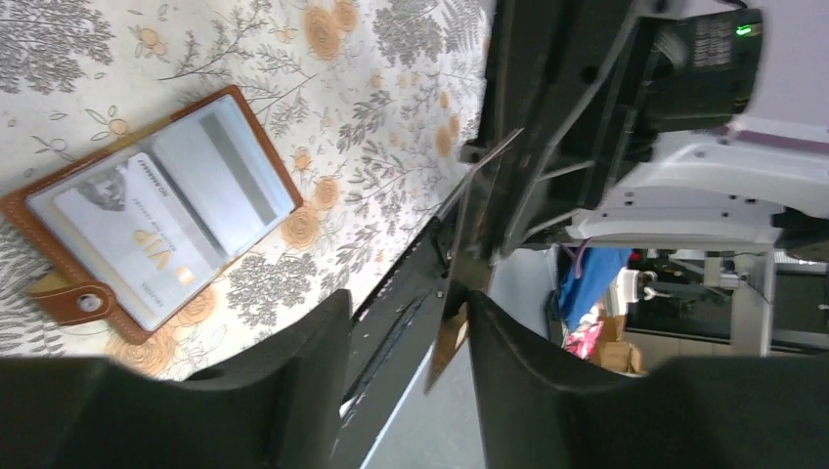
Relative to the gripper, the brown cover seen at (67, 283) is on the left.
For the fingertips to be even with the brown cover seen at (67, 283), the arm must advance 4.3 cm.
